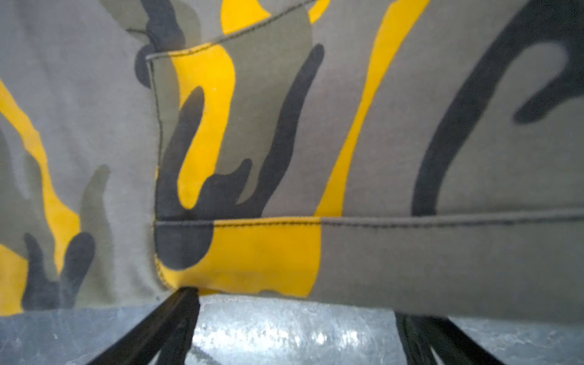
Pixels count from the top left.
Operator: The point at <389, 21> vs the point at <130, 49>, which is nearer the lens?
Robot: point at <389, 21>
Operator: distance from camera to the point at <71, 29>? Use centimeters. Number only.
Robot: 10.0
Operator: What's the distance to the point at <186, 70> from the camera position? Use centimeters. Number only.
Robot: 9.4
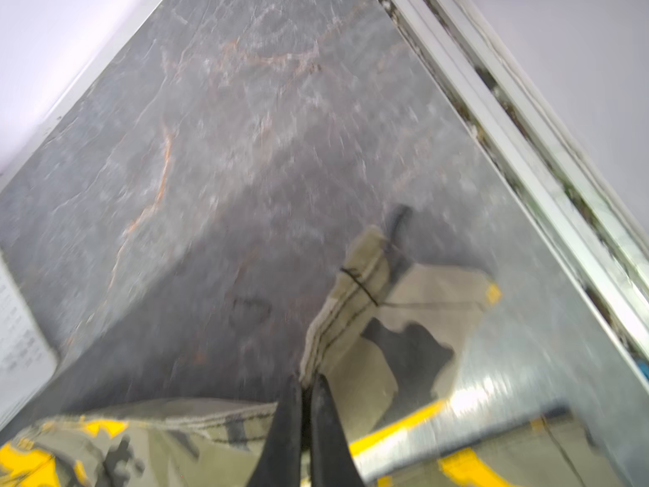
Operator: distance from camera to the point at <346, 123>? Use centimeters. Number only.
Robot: 23.4
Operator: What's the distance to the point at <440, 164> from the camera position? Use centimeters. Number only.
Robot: 22.3
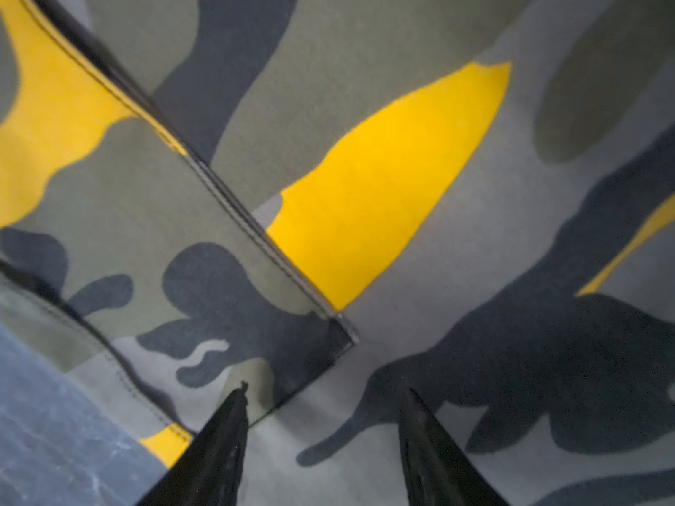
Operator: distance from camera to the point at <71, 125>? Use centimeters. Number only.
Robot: 8.7
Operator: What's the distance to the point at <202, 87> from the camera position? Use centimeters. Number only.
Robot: 8.1
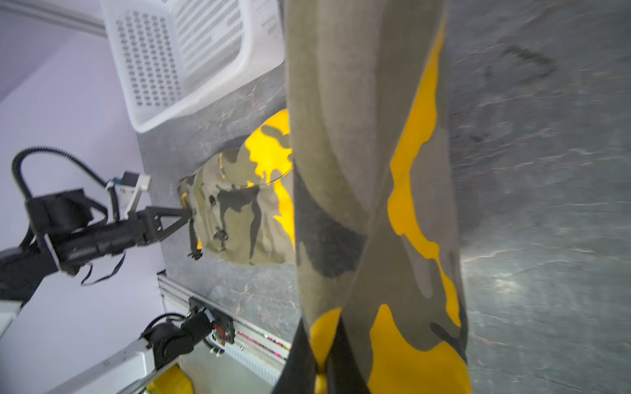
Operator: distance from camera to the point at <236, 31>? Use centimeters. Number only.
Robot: 36.5
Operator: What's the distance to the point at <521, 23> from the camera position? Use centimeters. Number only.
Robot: 19.2
